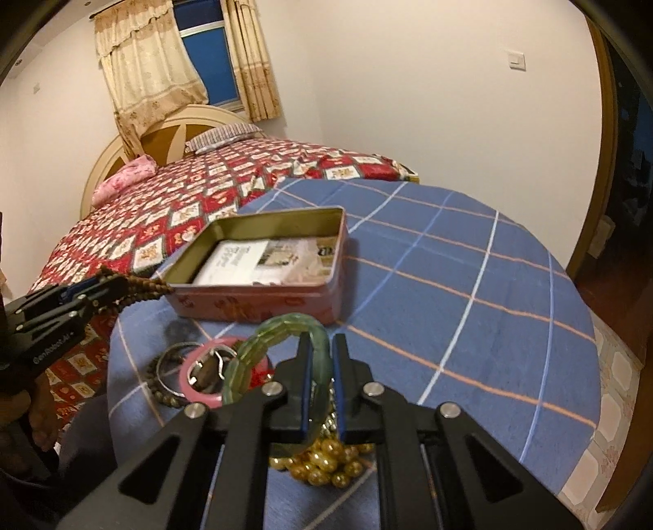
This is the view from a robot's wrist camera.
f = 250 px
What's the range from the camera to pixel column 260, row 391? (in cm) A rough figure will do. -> 7 centimetres
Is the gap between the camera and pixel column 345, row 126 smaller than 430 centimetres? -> yes
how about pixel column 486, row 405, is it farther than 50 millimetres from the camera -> yes
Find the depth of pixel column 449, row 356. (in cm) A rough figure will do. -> 18 centimetres
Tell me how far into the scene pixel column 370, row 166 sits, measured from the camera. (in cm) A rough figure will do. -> 60 centimetres
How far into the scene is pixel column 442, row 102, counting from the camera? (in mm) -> 1018 millimetres
